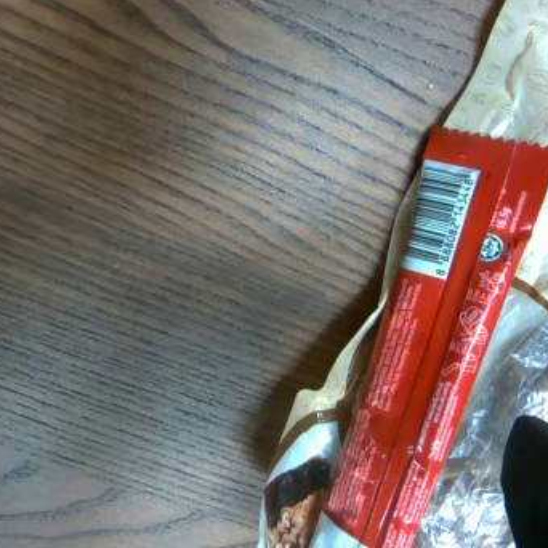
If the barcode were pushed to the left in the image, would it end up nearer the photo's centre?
yes
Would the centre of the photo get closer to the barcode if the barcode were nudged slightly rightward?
no
